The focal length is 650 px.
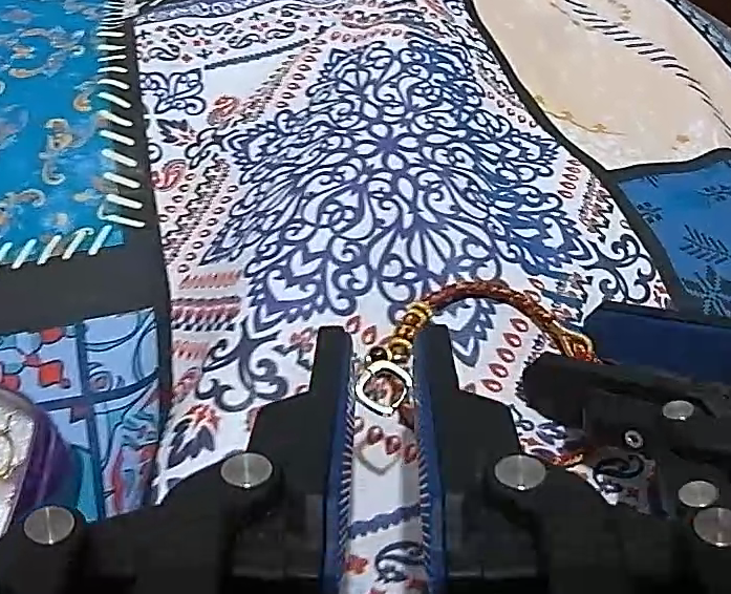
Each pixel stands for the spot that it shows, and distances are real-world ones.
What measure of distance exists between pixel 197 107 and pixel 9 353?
135mm

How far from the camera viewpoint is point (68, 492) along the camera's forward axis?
165mm

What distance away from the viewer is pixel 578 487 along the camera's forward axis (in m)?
0.080

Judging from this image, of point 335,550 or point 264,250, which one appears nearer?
point 335,550

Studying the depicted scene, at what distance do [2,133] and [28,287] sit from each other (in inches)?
3.02

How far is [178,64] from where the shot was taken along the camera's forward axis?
275 millimetres

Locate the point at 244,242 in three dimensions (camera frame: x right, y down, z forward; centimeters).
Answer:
(-3.7, -1.6, 19.7)

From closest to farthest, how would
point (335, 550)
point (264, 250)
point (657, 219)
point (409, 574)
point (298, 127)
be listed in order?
1. point (335, 550)
2. point (409, 574)
3. point (264, 250)
4. point (657, 219)
5. point (298, 127)

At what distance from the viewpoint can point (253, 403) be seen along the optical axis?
0.158 m

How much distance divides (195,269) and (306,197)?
0.049 metres

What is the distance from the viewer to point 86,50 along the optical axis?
0.274 metres

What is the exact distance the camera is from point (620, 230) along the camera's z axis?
0.205 metres

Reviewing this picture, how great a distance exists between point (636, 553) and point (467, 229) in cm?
13.6

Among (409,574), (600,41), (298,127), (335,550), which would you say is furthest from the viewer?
(600,41)

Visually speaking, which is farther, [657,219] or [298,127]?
[298,127]

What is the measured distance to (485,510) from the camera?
0.267 ft

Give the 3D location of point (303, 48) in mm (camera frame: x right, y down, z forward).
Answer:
(-27, -105, 260)

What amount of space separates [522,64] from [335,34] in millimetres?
86

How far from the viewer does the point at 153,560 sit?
2.67 inches

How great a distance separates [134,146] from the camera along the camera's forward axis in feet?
0.818

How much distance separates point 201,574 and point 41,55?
0.288m

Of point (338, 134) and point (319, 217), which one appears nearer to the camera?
point (319, 217)

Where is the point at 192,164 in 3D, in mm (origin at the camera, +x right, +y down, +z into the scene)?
(-70, -52, 249)
